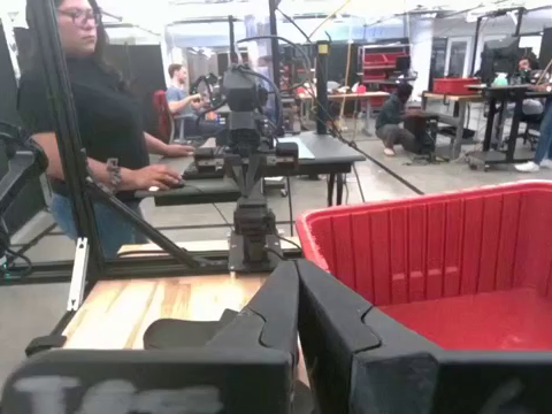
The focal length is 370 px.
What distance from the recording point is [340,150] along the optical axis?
4.707ft

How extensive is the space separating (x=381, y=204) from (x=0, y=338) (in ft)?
6.930

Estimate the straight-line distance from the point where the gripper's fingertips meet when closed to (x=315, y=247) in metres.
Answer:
0.418

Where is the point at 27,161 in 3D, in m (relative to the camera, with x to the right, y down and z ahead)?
(-0.530, -0.097, 0.766)

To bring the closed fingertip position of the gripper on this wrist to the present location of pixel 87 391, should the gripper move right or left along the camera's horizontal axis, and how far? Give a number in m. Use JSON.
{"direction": "left", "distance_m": 0.024}

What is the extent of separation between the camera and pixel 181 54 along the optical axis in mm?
4580

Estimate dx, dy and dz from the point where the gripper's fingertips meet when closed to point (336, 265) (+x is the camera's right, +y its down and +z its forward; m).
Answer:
(0.098, 0.082, 0.545)

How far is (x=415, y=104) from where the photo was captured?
531.2cm

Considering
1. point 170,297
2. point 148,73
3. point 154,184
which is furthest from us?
point 148,73

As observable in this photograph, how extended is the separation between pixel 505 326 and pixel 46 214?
3704 mm

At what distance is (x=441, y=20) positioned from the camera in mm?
5004

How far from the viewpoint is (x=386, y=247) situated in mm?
656

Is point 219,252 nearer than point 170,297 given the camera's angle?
No

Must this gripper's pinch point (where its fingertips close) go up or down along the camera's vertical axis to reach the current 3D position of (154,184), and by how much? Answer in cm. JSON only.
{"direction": "up", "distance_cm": 9.4}

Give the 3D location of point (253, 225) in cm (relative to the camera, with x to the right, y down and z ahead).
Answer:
(-5.0, 4.1, 81.4)

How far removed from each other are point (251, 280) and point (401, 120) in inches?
192.21

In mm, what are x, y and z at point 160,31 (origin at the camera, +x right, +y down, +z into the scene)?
(-1461, -2212, 4630)

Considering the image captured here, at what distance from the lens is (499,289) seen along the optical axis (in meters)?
0.706

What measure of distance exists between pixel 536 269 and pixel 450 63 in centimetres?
532.7

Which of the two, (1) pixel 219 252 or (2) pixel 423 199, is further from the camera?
(1) pixel 219 252

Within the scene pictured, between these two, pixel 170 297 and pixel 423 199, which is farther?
pixel 170 297

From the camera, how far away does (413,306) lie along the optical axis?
2.254ft

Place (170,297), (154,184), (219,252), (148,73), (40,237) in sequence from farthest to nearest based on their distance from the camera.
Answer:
(148,73)
(40,237)
(154,184)
(219,252)
(170,297)

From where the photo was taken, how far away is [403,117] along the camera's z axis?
16.826ft

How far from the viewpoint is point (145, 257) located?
87.9 cm

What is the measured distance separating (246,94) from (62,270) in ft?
1.894

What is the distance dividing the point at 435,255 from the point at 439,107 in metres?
5.360
